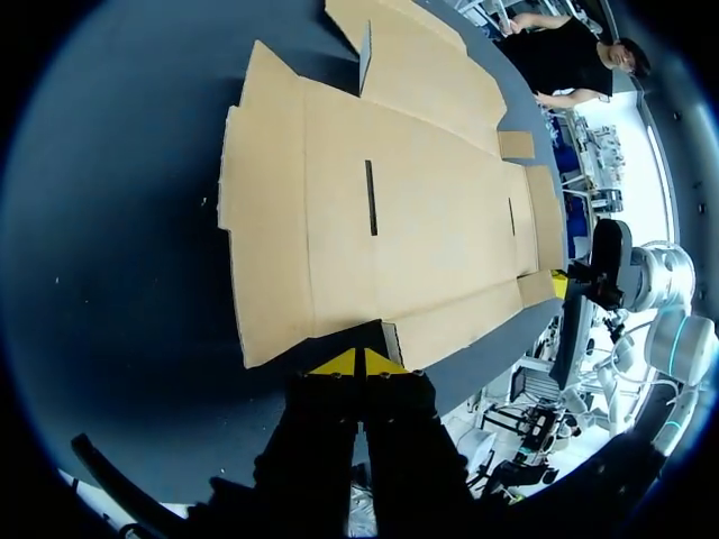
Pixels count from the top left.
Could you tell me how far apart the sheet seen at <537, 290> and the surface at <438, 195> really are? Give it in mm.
176 mm
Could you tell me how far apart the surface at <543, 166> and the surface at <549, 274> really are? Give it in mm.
148 mm
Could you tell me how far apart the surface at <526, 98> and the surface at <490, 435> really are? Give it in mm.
2287 mm
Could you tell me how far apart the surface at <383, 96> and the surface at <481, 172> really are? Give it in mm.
119 mm
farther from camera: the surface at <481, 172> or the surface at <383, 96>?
the surface at <481, 172>
